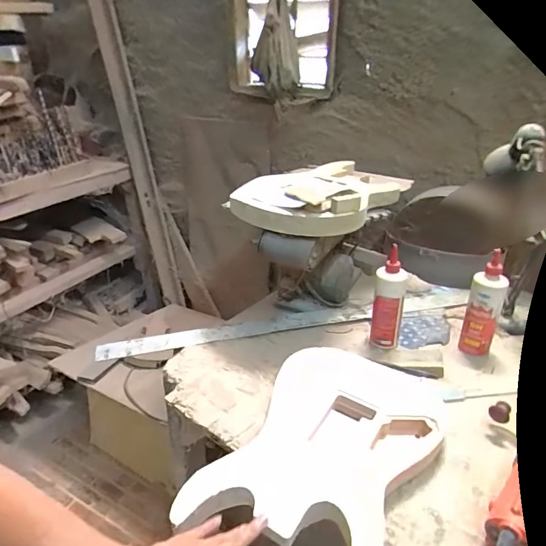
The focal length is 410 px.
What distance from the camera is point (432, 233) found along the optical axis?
4.437 ft

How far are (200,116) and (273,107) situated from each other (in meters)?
0.315

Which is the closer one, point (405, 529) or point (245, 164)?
point (405, 529)

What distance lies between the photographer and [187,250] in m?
1.860

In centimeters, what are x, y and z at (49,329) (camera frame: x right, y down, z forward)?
(-88.1, 22.4, 163.4)

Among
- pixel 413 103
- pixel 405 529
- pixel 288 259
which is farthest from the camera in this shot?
pixel 413 103

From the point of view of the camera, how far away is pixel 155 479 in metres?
1.425

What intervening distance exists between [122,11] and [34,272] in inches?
39.48

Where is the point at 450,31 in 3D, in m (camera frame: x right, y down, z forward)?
(0.512, -0.695, 1.192)

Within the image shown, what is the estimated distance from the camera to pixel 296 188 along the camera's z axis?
961 millimetres

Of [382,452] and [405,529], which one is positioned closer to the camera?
[405,529]

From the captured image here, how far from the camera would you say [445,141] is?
4.126 feet

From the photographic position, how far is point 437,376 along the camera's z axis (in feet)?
2.817

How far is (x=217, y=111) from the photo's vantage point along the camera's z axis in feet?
4.908

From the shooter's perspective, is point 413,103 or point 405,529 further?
point 413,103

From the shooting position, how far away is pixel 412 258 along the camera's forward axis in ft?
3.956

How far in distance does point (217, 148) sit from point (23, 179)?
0.669 m

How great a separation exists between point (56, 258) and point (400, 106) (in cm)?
139.7

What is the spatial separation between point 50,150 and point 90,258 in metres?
0.471

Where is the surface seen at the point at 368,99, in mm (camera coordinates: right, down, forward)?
(293, -535, 1274)

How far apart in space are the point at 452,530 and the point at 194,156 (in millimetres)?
1472

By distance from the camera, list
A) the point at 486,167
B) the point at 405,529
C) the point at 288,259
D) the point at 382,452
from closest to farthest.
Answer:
the point at 405,529, the point at 382,452, the point at 288,259, the point at 486,167

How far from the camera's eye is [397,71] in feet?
4.208
